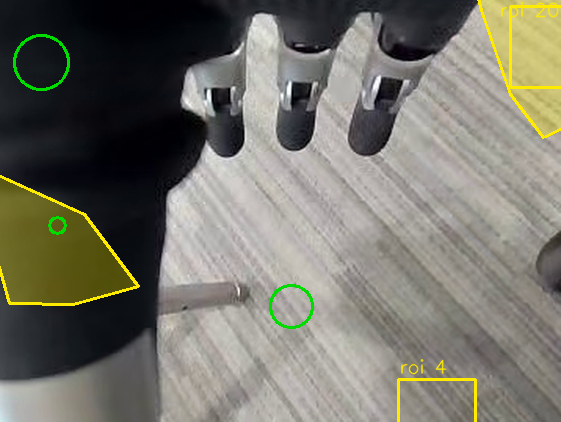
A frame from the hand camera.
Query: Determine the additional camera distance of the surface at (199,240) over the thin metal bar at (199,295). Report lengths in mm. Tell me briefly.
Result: 144 mm, approximately.
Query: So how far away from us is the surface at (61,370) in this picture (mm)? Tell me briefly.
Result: Somewhere near 70 mm.
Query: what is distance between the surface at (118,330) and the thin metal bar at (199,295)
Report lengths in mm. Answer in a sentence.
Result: I'd say 541 mm.
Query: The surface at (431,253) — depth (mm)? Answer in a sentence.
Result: The surface at (431,253) sits about 611 mm away.
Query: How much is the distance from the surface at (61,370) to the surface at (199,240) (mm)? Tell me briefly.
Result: Close to 681 mm.
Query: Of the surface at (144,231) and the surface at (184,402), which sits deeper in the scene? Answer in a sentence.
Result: I think the surface at (184,402).
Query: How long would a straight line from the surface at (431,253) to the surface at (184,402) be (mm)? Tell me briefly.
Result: Best guess: 425 mm.
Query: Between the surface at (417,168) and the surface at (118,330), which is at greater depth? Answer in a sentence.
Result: The surface at (417,168) is the farther one.
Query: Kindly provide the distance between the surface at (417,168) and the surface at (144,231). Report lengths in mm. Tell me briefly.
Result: About 599 mm apart.
